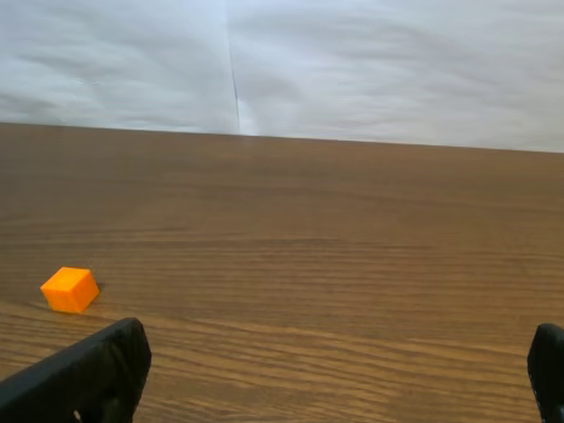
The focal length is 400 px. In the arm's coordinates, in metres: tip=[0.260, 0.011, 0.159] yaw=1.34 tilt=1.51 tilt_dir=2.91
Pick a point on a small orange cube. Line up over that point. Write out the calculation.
Small orange cube: pixel (69, 290)
Going straight down, the gripper lands: below the image
Error right in the image ≈ -0.219 m
Error up in the image ≈ 0.169 m
Image right, in the arm's axes = (cos(yaw), sin(yaw)) = (cos(1.34), sin(1.34)) = (0.229, 0.973)
Image up, in the arm's axes = (-sin(yaw), cos(yaw)) = (-0.973, 0.229)
Move = error right × image right + error up × image up = -0.219 × (0.229, 0.973) + 0.169 × (-0.973, 0.229) = (-0.215, -0.174) m
Goal = tip + move = (0.260, 0.011) + (-0.215, -0.174) = (0.045, -0.163) m
Length of the move = √((-0.215)² + (-0.174)²) = 0.277 m
Lined up before moving (within 0.02 m)? 0.277 ≥ 0.02, so no
